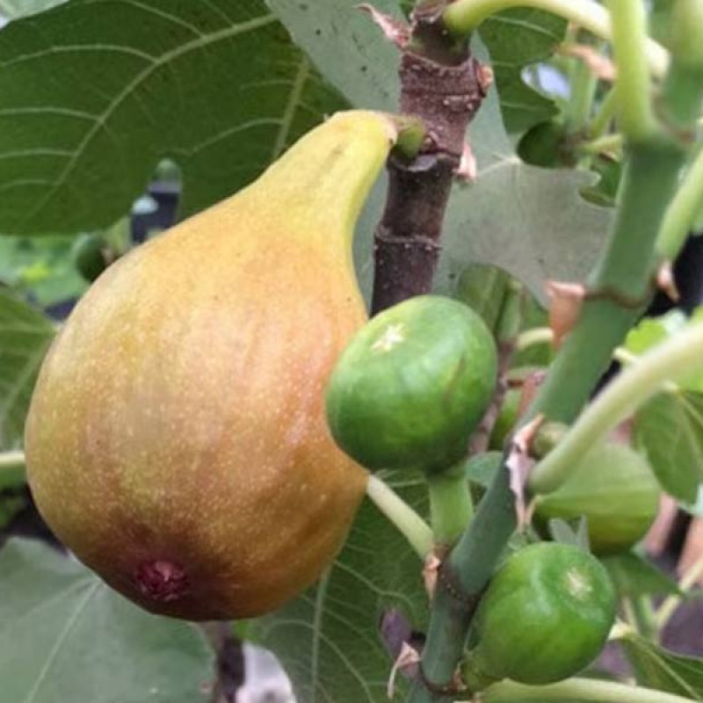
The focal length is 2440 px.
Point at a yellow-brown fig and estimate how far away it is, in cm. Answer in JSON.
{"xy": [215, 393], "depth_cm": 35.8}
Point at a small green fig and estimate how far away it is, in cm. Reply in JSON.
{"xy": [413, 385], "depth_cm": 33.0}
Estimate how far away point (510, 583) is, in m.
0.34
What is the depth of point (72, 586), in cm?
51.3
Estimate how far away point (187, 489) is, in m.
0.36
